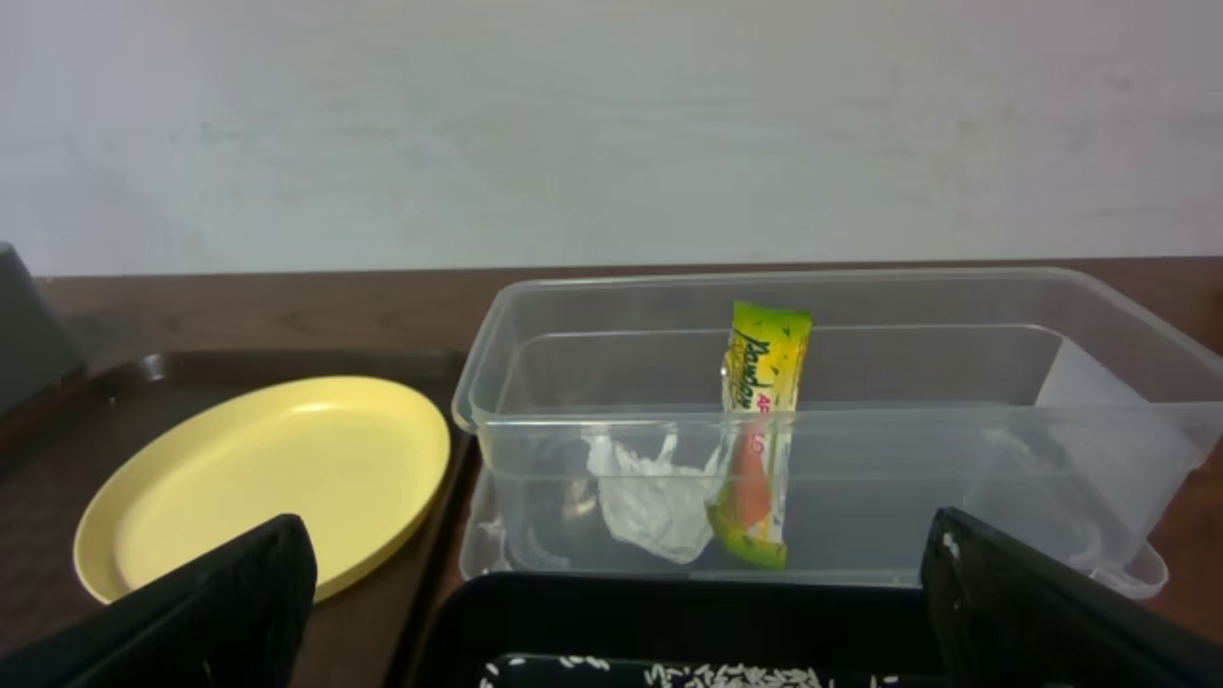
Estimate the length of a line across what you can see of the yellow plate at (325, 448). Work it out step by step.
True size ≈ 18.2 cm
Edges: (100, 492), (439, 486)
Size in the image = √((439 - 100)² + (492 - 486)²) = 339 px
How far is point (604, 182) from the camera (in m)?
0.580
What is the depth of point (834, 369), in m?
0.366
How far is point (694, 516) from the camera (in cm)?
26.7
